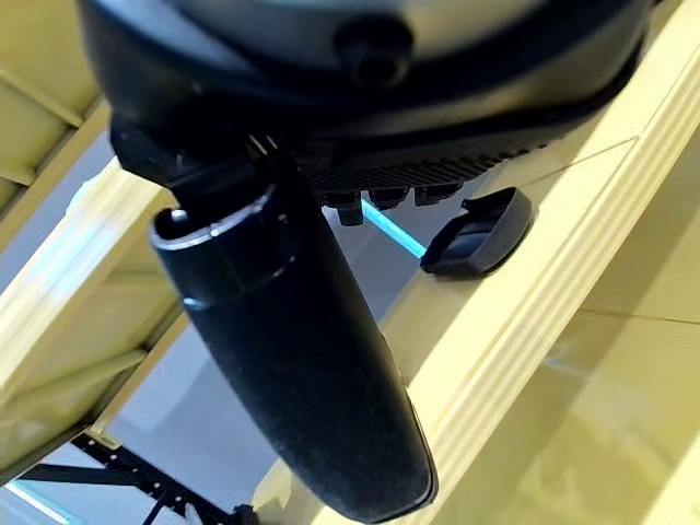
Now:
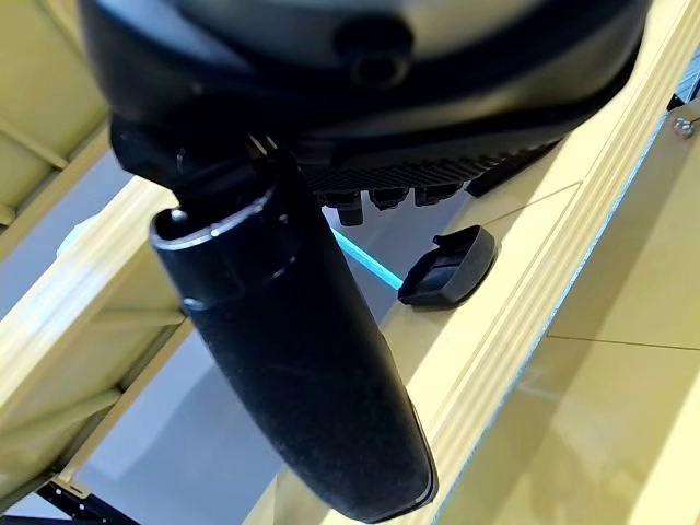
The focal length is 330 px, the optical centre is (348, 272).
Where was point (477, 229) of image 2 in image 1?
[512, 191]
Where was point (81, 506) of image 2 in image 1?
[113, 457]
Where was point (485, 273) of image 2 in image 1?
[518, 241]
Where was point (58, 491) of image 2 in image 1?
[91, 442]
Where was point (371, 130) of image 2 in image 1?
on the gripper
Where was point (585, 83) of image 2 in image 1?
on the gripper
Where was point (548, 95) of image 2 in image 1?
on the gripper
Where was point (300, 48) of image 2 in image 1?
on the gripper
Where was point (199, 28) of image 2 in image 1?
on the gripper
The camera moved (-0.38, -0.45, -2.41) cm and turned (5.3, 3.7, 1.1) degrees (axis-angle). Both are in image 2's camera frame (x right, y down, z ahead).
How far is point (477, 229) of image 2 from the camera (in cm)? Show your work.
Match in image 1: (512, 191)
Lens distortion: small
Corrected for the turn = (512, 191) rotated by (-5.3, -3.7, -1.1) degrees = (482, 222)
Disparity in y = 222 − 229 = -7 px, too small to triangulate
Depth by eye ≈ 51.0 cm
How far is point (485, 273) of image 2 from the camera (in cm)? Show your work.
Match in image 1: (518, 241)
Lens distortion: small
Corrected for the turn = (518, 241) rotated by (-5.3, -3.7, -1.1) degrees = (491, 269)
Disparity in x = 491 − 485 = 6 px, too small to triangulate
Depth by eye ≈ 48.0 cm
